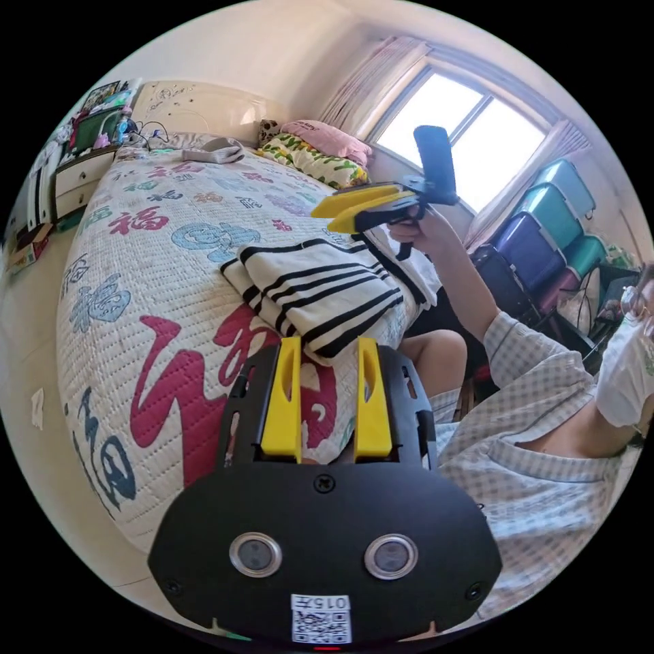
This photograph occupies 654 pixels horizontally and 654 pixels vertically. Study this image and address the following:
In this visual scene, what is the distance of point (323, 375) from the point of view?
19.5cm

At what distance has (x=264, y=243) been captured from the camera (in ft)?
1.019

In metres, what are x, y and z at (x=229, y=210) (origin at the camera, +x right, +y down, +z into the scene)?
(-0.210, -0.256, 0.317)

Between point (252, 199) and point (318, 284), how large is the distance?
369 mm

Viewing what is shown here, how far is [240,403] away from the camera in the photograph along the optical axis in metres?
0.076

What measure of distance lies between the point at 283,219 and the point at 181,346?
38.6cm

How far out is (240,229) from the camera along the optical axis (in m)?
0.301

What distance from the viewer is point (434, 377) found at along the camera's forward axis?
0.493 m

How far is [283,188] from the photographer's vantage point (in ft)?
1.882

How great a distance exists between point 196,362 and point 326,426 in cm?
12.6

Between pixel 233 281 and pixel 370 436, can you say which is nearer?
pixel 370 436

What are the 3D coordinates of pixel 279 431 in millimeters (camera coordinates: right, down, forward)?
(-20, 38, 66)

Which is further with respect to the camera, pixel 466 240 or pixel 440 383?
pixel 466 240

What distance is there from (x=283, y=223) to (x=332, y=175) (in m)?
1.179

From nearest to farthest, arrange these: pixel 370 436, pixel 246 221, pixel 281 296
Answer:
pixel 370 436, pixel 281 296, pixel 246 221

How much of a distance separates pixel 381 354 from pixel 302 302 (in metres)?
0.126

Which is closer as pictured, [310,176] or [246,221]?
[246,221]

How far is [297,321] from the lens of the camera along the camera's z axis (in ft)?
0.617

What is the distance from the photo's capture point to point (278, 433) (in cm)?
6.6

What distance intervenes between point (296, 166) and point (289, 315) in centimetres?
157.2

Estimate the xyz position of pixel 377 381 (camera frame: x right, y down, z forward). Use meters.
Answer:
(0.022, 0.023, 0.087)

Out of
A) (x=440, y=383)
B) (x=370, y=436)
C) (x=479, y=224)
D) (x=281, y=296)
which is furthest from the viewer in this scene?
(x=479, y=224)

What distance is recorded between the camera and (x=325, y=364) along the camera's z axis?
20.1 cm
